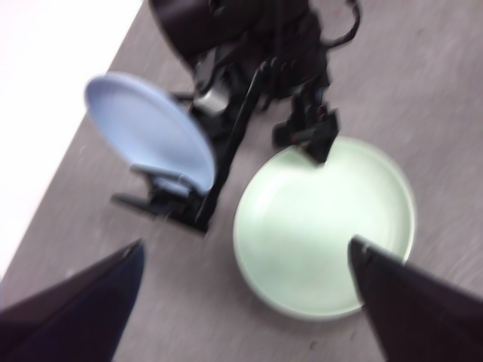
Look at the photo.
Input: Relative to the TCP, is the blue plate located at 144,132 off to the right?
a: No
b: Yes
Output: a
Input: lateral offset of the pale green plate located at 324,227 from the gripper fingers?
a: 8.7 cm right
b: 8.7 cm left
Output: a
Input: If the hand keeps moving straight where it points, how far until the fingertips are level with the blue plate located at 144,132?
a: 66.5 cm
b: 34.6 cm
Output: b
